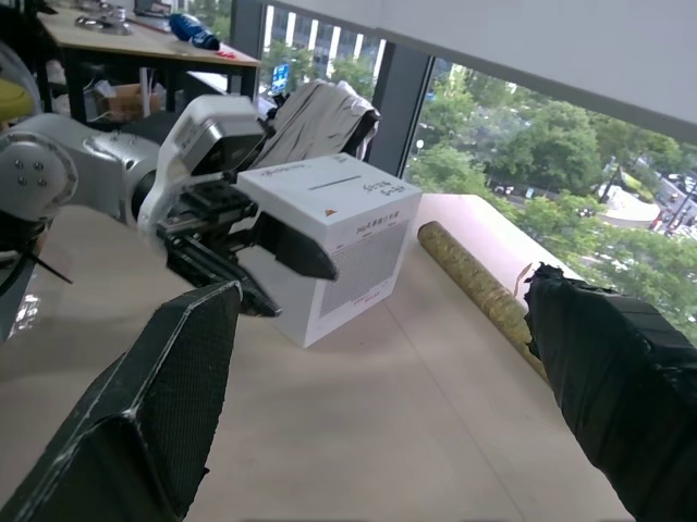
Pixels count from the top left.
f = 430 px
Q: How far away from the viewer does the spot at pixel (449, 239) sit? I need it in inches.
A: 23.6
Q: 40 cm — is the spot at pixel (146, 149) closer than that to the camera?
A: Yes.
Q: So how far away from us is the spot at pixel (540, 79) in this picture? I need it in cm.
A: 64.9
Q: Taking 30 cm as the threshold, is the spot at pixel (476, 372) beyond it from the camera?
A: Yes.
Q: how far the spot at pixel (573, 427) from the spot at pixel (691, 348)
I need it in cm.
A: 2.6
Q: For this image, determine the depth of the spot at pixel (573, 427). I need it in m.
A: 0.082
